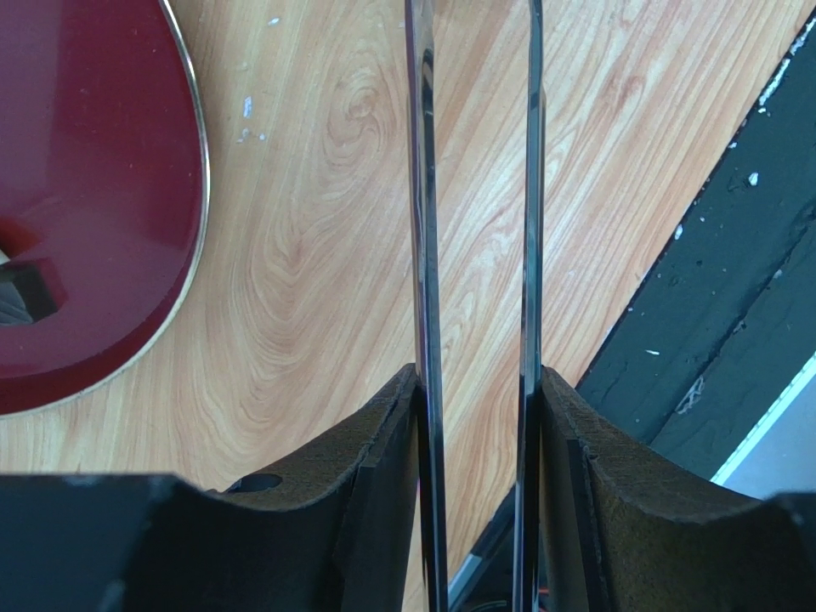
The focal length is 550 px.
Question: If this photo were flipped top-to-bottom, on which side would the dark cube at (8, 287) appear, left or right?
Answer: left

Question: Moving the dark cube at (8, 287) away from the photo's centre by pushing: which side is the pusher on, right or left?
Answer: right

